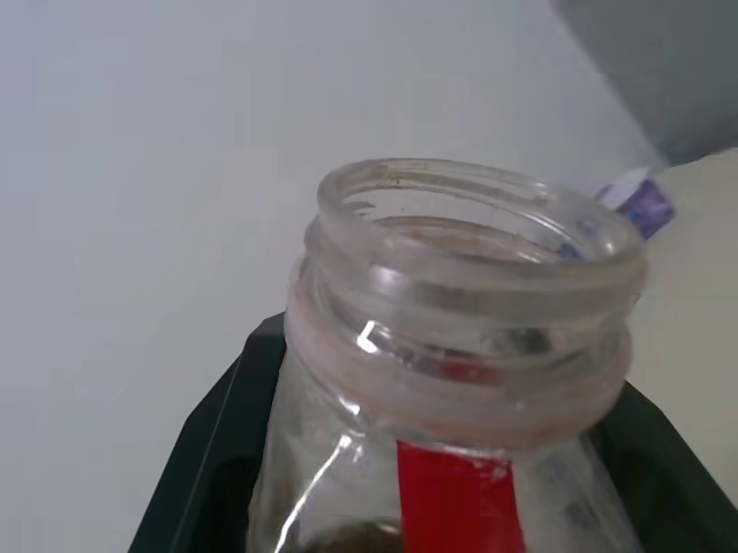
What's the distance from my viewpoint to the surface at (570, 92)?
Around 777 mm
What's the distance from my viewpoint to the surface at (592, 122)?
Around 788 mm
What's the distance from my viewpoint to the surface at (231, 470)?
Around 61 mm
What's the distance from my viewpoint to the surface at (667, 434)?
Around 69 mm
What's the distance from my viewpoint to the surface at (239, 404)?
Around 67 mm
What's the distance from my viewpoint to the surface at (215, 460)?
Around 61 mm
